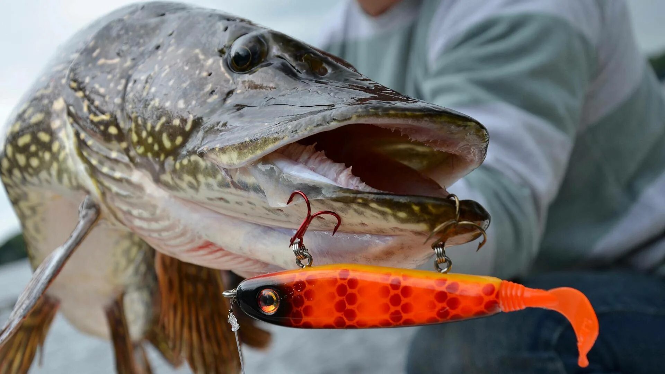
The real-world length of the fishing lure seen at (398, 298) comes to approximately 19.0 centimetres.
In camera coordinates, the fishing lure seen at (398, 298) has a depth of 33.7 centimetres.
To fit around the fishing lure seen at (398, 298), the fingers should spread 2.9 centimetres.
